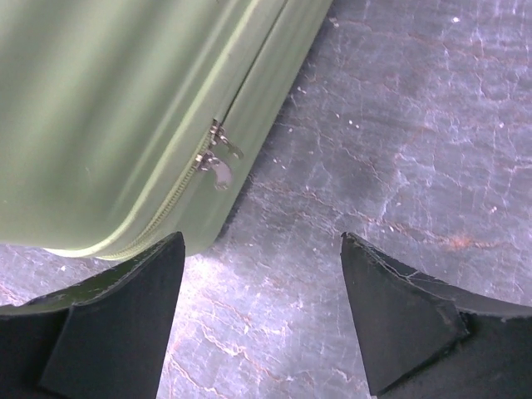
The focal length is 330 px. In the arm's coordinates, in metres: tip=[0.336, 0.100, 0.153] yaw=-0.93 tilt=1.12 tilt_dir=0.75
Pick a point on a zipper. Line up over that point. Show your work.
Zipper: pixel (205, 161)
Spot straight below the gripper: (298, 253)
Error right in the image ≈ -0.037 m
Error up in the image ≈ 0.045 m
Image right, in the arm's axes = (cos(yaw), sin(yaw)) = (cos(-0.93), sin(-0.93)) = (0.598, -0.802)
Image up, in the arm's axes = (-sin(yaw), cos(yaw)) = (0.802, 0.598)
Move = error right * image right + error up * image up = -0.037 * (0.598, -0.802) + 0.045 * (0.802, 0.598) = (0.014, 0.057) m
Target = tip + move = (0.336, 0.100) + (0.014, 0.057) = (0.350, 0.157) m
Length of the move = sqrt(0.014^2 + 0.057^2) = 0.059 m
Lined up to begin with (within 0.02 m)? 0.059 >= 0.02, so no
